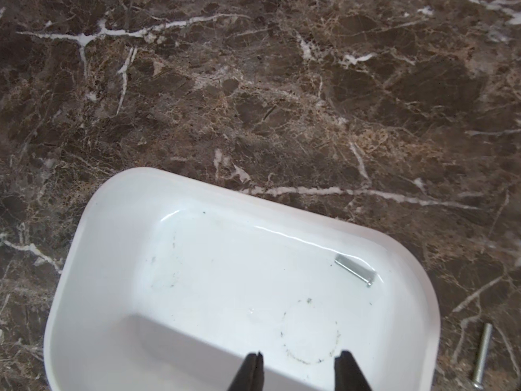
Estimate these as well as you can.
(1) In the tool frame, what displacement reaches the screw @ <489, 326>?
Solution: 141 millimeters right, 65 millimeters down, 80 millimeters forward
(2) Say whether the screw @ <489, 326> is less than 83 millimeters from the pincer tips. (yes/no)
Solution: no
